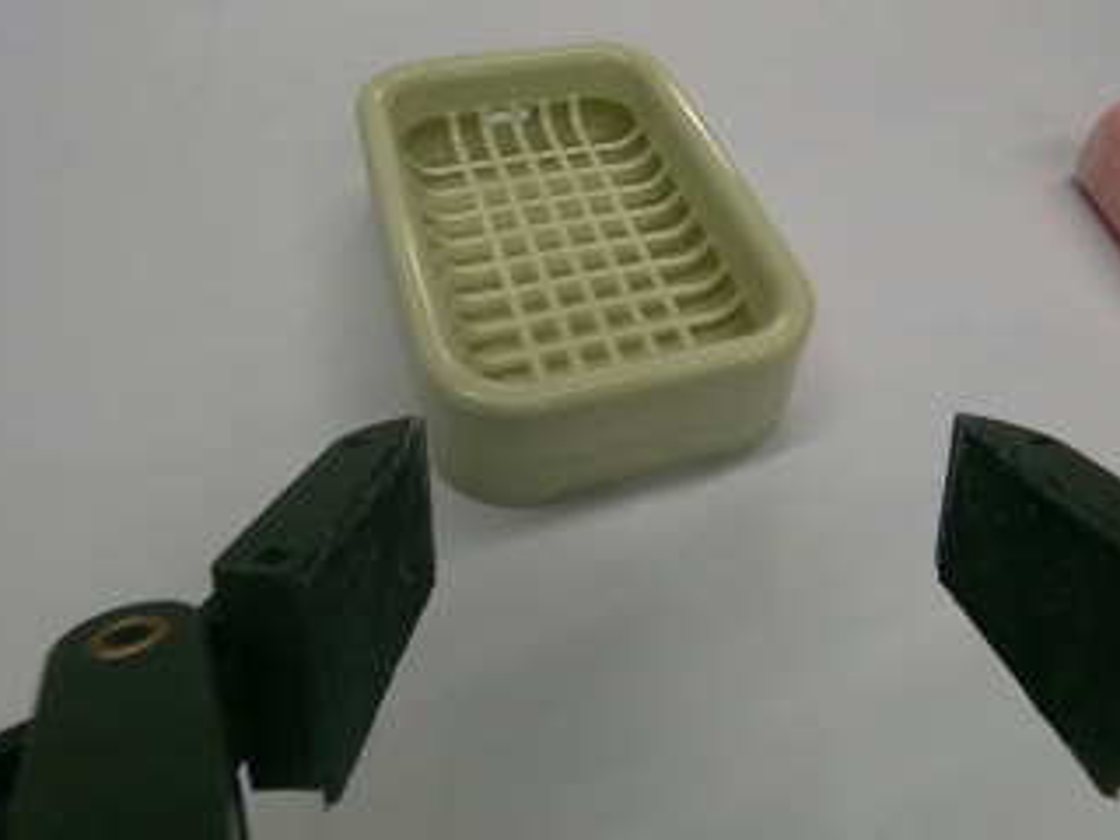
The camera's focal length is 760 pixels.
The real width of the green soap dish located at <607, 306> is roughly 8 cm.
